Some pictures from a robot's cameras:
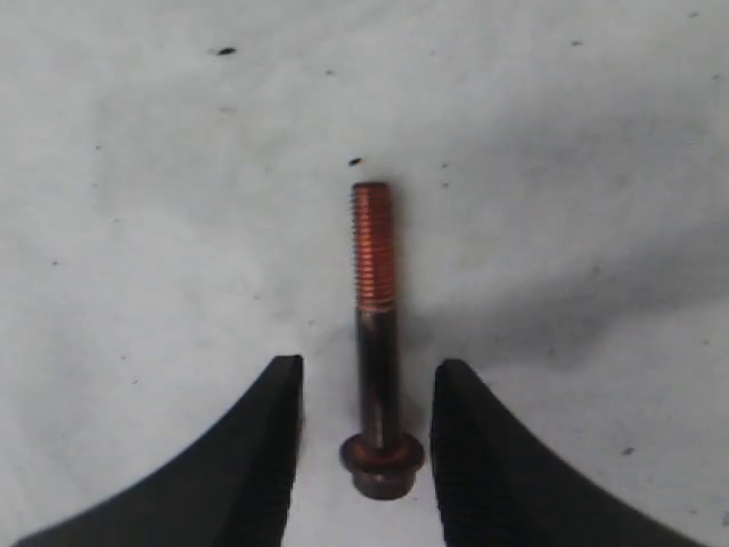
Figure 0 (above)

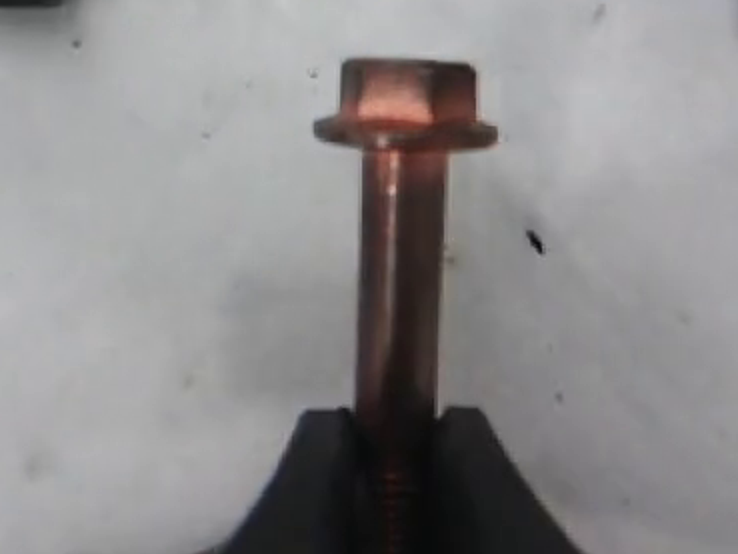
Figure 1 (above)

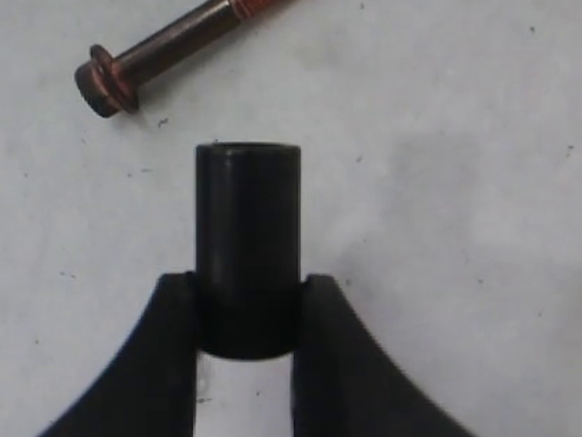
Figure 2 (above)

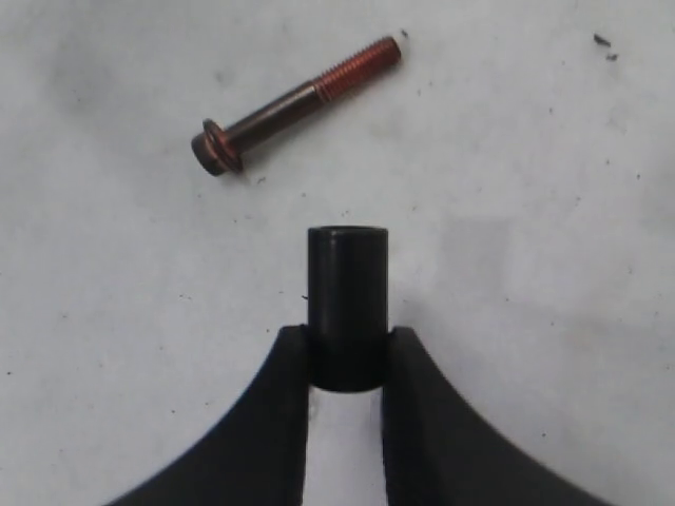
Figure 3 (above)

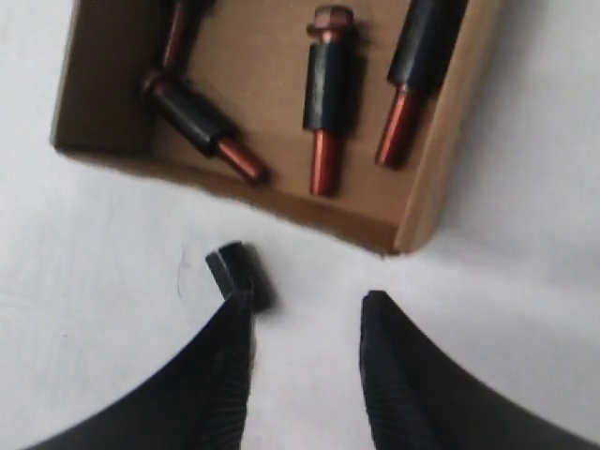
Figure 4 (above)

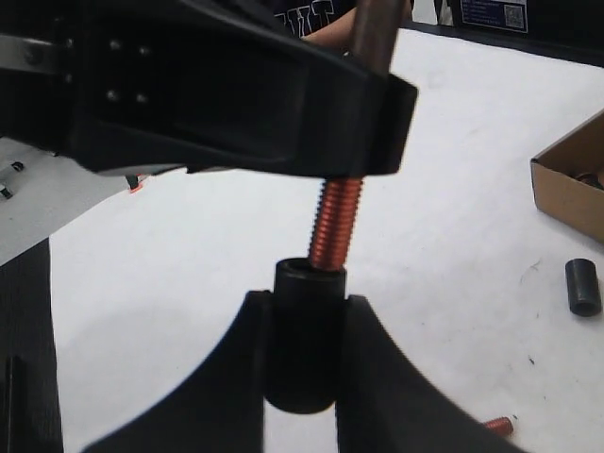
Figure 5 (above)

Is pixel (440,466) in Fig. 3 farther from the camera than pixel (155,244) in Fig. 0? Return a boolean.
false
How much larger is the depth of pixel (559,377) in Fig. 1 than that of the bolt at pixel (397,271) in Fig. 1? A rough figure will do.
approx. 5 cm
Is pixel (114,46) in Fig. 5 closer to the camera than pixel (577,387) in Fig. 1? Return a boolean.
true
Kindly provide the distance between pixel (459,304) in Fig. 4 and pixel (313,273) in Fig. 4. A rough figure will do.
approx. 6 cm
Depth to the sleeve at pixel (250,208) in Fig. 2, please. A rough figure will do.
approx. 11 cm
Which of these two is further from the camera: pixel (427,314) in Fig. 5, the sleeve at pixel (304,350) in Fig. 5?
pixel (427,314) in Fig. 5
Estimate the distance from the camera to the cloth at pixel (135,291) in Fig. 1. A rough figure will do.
approx. 16 cm
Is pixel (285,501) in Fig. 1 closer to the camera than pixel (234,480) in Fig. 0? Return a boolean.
false
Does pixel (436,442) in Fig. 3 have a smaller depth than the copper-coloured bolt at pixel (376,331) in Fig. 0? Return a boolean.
true
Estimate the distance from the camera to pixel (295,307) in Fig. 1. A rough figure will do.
approx. 16 cm
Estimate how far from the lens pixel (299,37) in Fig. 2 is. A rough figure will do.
approx. 17 cm
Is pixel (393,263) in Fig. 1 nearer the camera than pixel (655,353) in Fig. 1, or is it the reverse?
pixel (393,263) in Fig. 1
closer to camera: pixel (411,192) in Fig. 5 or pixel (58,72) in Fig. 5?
pixel (58,72) in Fig. 5
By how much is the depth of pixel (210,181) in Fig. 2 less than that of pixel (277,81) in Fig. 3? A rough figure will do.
7 cm
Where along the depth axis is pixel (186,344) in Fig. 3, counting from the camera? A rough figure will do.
approx. 18 cm
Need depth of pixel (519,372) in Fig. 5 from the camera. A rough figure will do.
approx. 29 cm
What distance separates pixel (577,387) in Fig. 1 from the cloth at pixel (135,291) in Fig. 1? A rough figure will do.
approx. 7 cm
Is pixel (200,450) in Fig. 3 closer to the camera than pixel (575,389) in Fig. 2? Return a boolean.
true
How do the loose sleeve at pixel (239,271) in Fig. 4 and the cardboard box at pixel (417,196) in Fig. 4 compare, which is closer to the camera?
the cardboard box
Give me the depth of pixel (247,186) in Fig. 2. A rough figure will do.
approx. 11 cm
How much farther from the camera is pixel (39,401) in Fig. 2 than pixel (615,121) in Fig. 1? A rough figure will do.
3 cm
